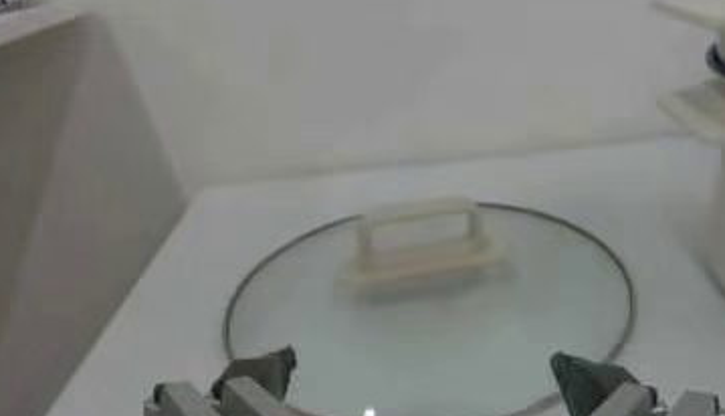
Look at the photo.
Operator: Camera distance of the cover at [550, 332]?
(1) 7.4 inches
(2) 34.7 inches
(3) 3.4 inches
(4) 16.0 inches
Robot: (4)
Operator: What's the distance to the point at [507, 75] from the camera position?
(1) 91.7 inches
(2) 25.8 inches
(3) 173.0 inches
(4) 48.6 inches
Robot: (2)
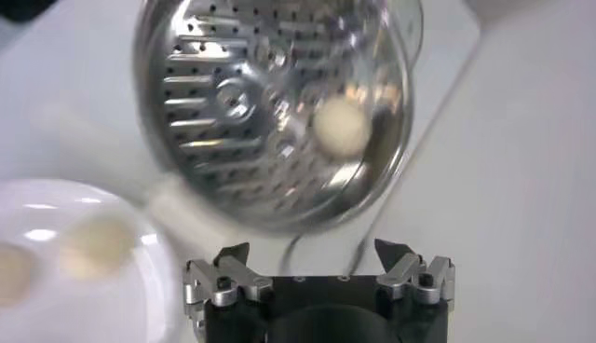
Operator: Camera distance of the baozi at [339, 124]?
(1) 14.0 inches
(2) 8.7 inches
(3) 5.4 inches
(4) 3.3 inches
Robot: (1)
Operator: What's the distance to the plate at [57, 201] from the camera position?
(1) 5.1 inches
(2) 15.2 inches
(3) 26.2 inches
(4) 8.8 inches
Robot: (2)
